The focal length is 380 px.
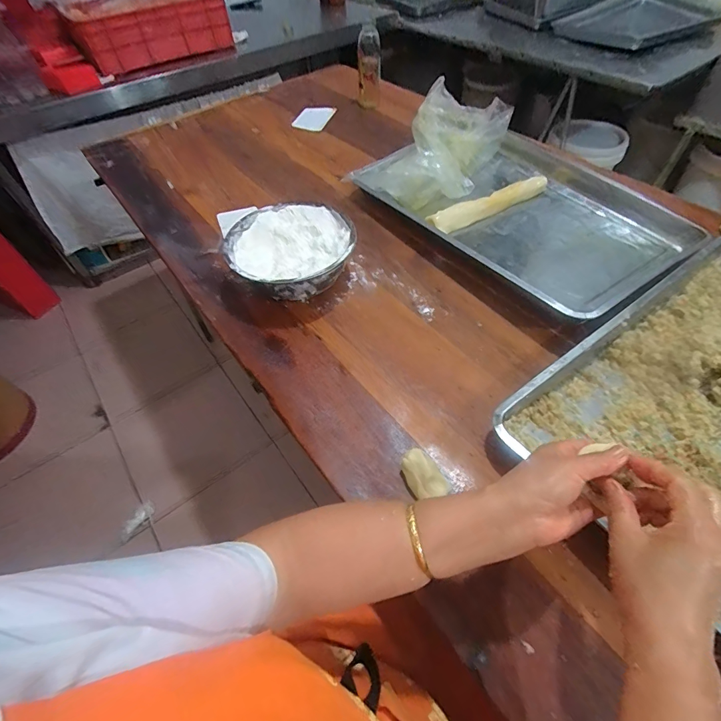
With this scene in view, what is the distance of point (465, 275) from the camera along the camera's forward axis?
26.03 inches

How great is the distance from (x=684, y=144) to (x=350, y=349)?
5.609 ft

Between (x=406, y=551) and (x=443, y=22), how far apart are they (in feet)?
7.308

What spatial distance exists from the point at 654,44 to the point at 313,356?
1.736 meters

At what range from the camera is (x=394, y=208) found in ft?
2.935

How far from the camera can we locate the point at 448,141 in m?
0.870

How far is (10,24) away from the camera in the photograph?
1.026 m

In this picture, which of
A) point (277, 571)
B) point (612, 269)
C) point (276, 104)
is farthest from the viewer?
point (276, 104)

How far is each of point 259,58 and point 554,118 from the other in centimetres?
119.5

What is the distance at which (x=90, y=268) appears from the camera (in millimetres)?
1726

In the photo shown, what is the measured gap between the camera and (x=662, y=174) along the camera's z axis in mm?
1538

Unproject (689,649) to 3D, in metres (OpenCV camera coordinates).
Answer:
(0.210, 0.185, 0.244)

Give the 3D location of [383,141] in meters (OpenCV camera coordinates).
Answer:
(0.064, -0.612, 1.068)

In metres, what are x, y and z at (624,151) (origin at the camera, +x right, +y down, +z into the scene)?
(1.084, -0.860, 1.571)

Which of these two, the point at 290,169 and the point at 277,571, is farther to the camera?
the point at 290,169

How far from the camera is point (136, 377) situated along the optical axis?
1482 mm

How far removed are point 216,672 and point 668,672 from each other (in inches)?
10.87

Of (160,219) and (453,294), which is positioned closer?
(453,294)

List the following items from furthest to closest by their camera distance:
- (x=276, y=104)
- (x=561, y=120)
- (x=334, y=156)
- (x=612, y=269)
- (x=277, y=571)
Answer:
(x=561, y=120), (x=276, y=104), (x=334, y=156), (x=612, y=269), (x=277, y=571)

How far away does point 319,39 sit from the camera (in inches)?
63.76

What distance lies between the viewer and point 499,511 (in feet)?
1.020

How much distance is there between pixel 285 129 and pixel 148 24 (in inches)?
26.88

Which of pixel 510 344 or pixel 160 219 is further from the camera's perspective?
pixel 160 219
